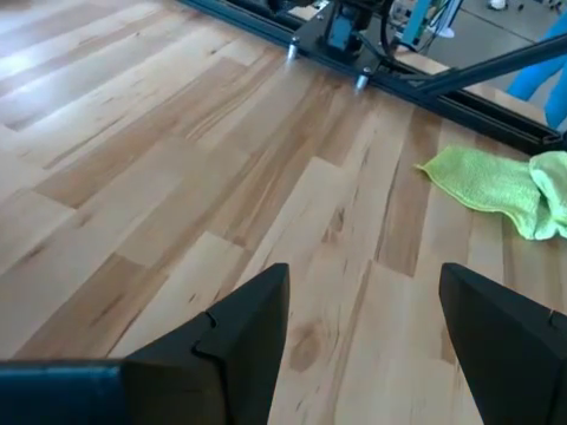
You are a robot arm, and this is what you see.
How far laterally do the gripper fingers have to travel to be aligned with the green towel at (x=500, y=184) (millimeters)? Answer in a sentence.
The side-to-side move that centers the gripper on the green towel is 183 millimeters to the right.
i need the depth for the green towel
[millimeters] Answer in a sentence.
The depth of the green towel is 451 millimeters.
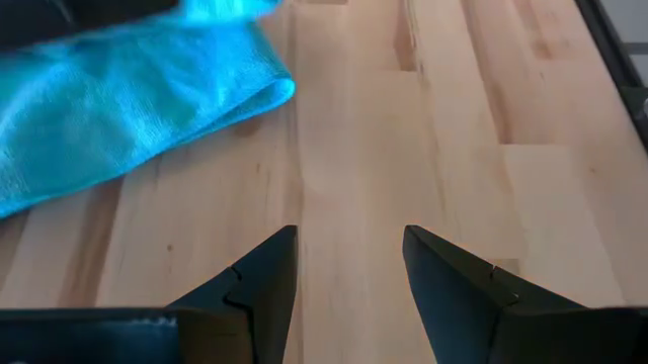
How far laterally do the gripper fingers have to travel to be aligned with the blue towel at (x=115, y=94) (millimeters)? Answer in a sentence.
The side-to-side move that centers the gripper on the blue towel is 130 millimeters to the left.
i need the depth for the blue towel
[millimeters] Answer in a sentence.
The depth of the blue towel is 184 millimeters.
